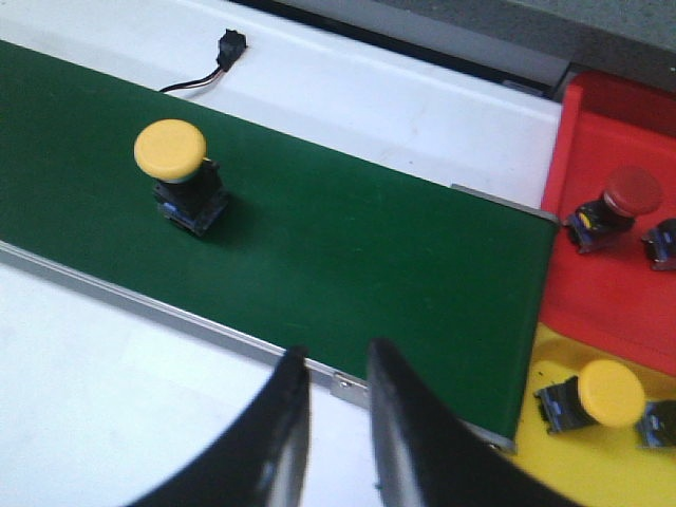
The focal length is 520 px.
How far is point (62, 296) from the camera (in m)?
0.40
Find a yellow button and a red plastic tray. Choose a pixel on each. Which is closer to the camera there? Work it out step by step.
Yellow button: at (170, 148), depth ≈ 28.1 cm
Red plastic tray: at (606, 300), depth ≈ 40.0 cm
Depths: 28.1 < 40.0
Closer to the camera: yellow button
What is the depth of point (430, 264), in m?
0.34
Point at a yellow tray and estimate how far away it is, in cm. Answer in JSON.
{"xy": [597, 465], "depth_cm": 35.3}
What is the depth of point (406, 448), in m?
0.07
